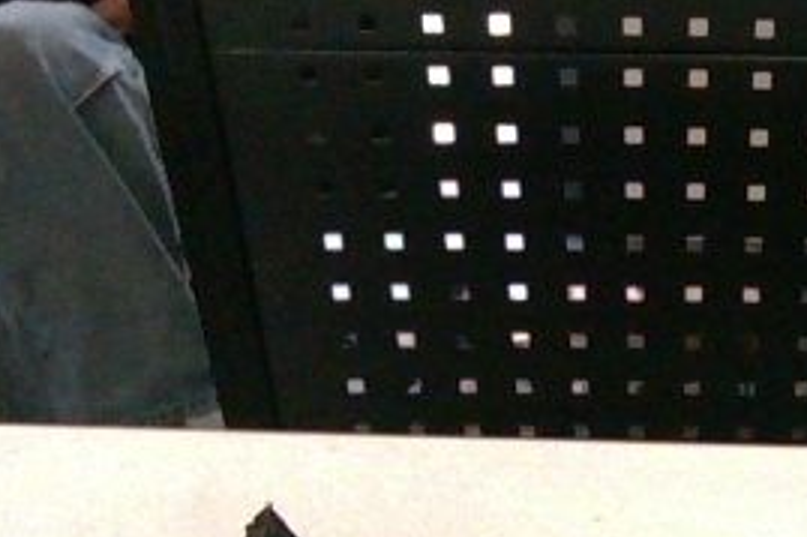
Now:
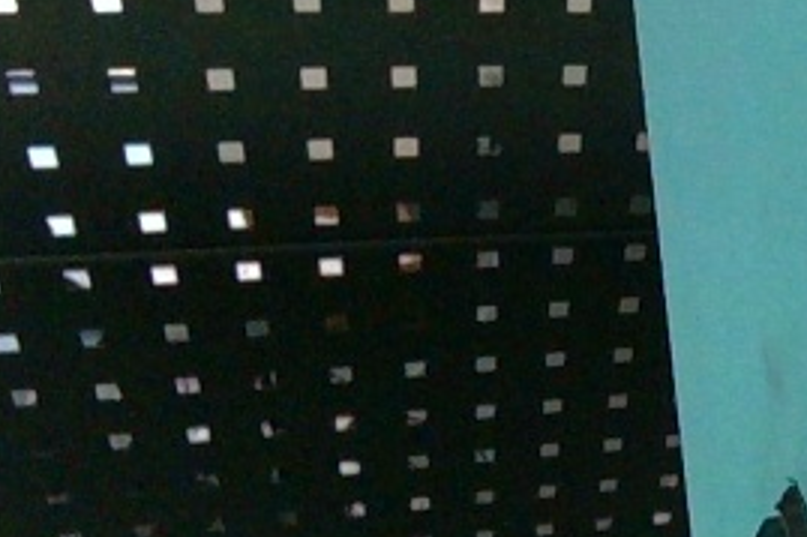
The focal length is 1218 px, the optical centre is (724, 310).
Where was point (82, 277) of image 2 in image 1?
[703, 15]
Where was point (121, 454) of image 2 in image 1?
[695, 197]
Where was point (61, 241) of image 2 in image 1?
out of view
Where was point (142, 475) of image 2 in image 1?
[707, 220]
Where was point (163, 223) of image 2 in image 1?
out of view
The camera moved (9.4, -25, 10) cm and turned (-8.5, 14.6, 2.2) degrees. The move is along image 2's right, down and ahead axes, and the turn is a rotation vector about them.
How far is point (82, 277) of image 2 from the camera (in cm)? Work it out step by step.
In image 1: (703, 15)
Lens distortion: small
Corrected for the turn = (703, 15) rotated by (8.5, -14.6, -2.2) degrees = (358, -195)
Shift in y = -195 − 277 = -472 px
Pixels from centre = -195 − 310 = -505 px
Depth = (focal length × move down − pixels from centre × move ahead) / shift = (1218 × (-25) − (-505) × 10) / (-472) = (-30450 − (-5050)) / (-472) = -25400 / (-472) = 53.8 cm
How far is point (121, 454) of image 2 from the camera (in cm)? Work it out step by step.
In image 1: (695, 197)
Lens distortion: small
Corrected for the turn = (695, 197) rotated by (8.5, -14.6, -2.2) degrees = (362, 9)
Shift in y = 9 − 454 = -445 px
Pixels from centre = 9 − 310 = -301 px
Depth = (focal length × move down − pixels from centre × move ahead) / shift = (1218 × (-25) − (-301) × 10) / (-445) = (-30450 − (-3010)) / (-445) = -27440 / (-445) = 61.7 cm
